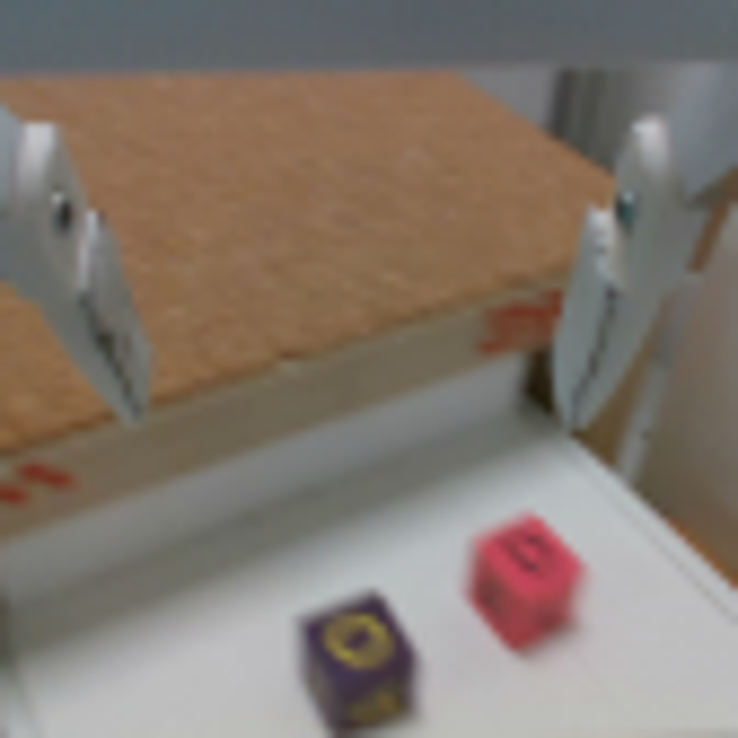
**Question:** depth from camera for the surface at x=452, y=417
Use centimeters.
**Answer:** Looks like 47.1 cm.

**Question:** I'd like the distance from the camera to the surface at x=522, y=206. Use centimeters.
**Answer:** Maybe 44.2 cm.

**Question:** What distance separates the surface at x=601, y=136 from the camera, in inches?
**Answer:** Depth: 28.7 in.

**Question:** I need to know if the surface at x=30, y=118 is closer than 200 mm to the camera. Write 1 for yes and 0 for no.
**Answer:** 0

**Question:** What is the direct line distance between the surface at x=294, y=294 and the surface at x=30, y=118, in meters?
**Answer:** That's roughly 0.201 m.

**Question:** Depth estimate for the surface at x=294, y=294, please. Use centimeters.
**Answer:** The camera is 38.1 cm from the surface at x=294, y=294.

